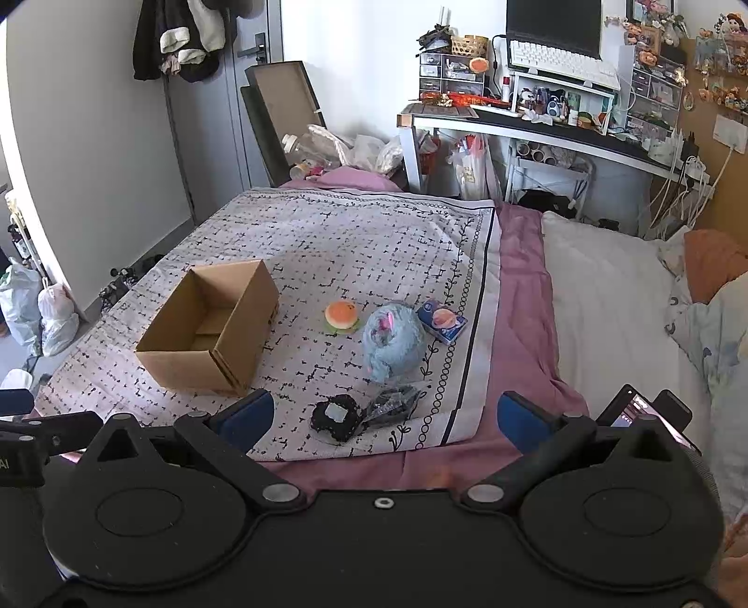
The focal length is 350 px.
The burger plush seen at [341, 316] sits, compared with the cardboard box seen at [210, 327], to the right in the photo.
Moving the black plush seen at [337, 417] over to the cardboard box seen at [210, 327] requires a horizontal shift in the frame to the left.
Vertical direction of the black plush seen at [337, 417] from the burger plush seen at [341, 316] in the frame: down
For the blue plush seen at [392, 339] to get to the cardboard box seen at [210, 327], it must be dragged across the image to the left.
